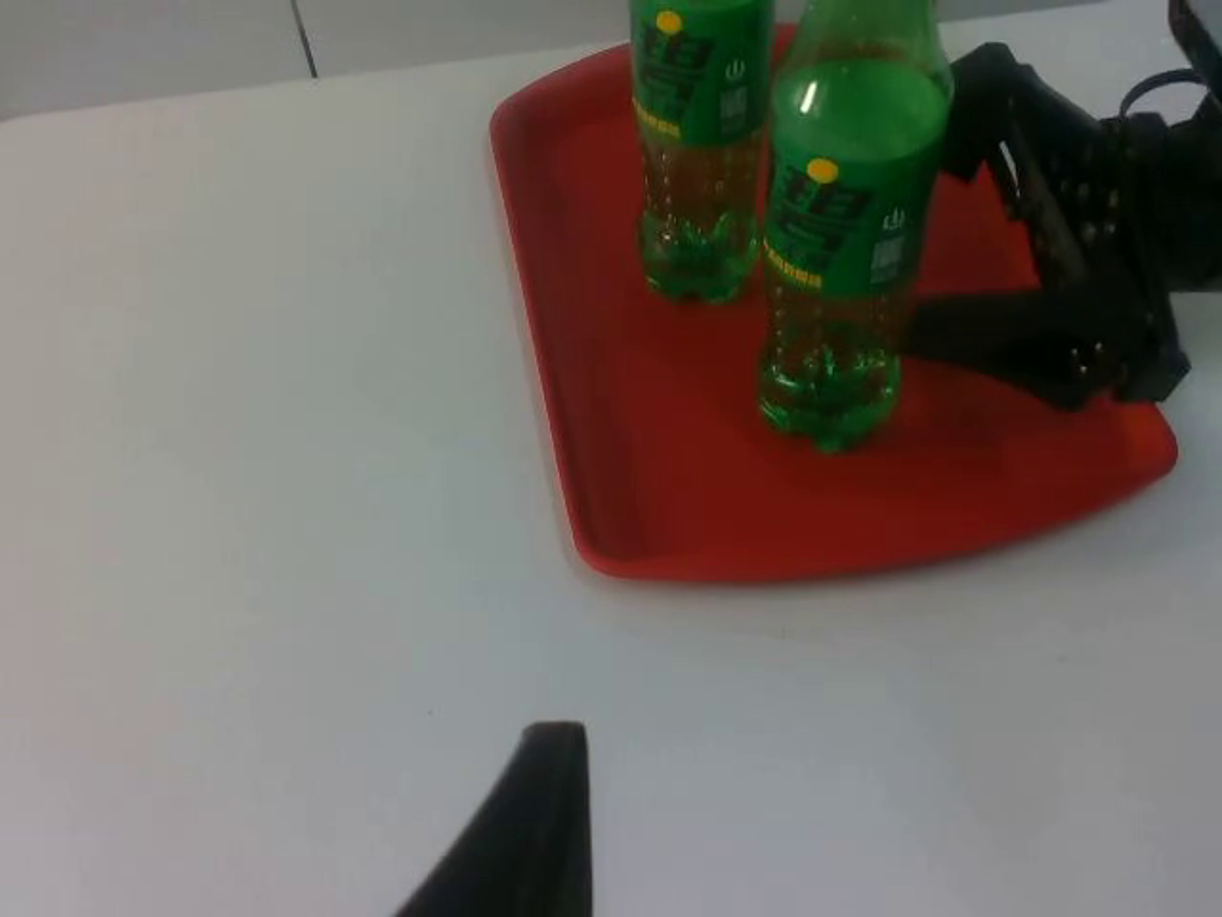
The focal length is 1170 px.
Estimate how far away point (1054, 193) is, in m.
0.448
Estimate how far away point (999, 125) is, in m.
0.473
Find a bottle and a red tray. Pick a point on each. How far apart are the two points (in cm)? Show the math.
Bottle: at (863, 90), depth ≈ 38.3 cm
Red tray: at (680, 482), depth ≈ 50.3 cm
Gap across the image ≈ 13.8 cm
Depth gap = 50.3 - 38.3 = 12.0 cm
Straight-line distance = √(gap across the image² + depth gap²) = √(13.8² + 12.0²) = 18.3 cm
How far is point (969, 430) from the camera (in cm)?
51.5
